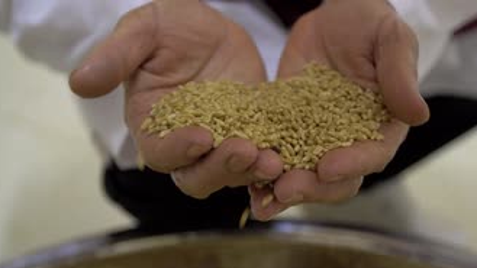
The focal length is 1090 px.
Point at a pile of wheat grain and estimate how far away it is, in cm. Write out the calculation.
Location: (279, 113)
Opposite edges: (151, 110), (389, 116)
Size in the image = sqrt((389 - 151)**2 + (116 - 110)**2) = 238 px
Actual size ~ 14.5 cm
Distance = focal length * actual size / size in the image = 1090 * 14.5 / 238 = 66.4 cm
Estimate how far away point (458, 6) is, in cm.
78.9
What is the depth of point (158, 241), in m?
0.835
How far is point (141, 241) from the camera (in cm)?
83.4
